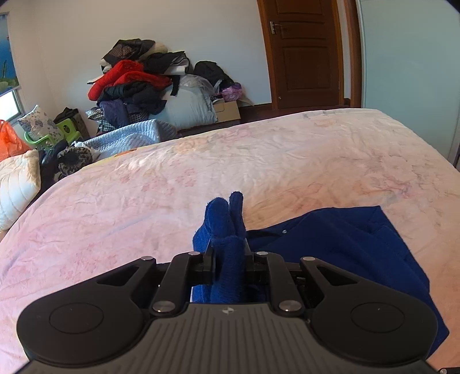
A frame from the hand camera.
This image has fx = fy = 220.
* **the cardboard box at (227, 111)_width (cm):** 21.4
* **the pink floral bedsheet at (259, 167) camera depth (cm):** 43.6
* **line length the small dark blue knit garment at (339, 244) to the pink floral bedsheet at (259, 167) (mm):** 238
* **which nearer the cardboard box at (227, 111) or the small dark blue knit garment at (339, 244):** small dark blue knit garment
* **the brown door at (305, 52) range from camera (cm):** 186.2
